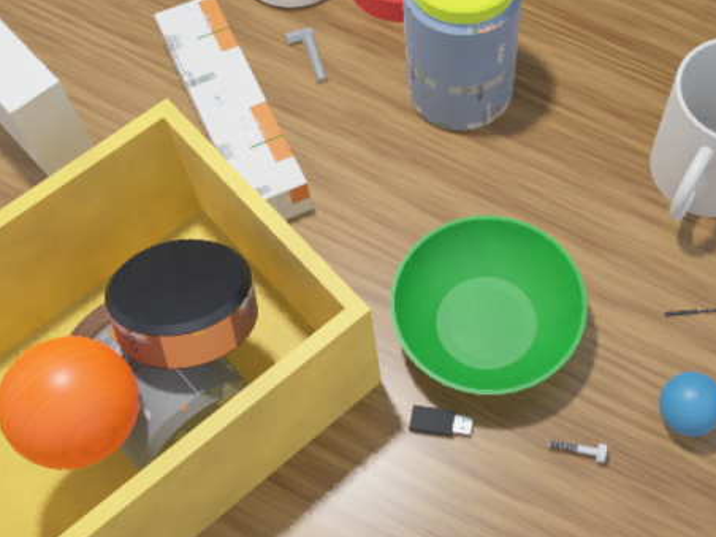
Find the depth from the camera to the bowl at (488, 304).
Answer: 28.5 inches
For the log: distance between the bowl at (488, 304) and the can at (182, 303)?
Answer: 8.9 inches
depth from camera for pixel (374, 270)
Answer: 29.4 inches
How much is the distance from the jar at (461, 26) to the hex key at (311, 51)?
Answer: 6.9 inches
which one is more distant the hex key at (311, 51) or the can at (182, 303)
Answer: the hex key
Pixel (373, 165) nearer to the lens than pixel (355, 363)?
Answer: no
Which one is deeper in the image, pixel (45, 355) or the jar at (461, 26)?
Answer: the jar at (461, 26)
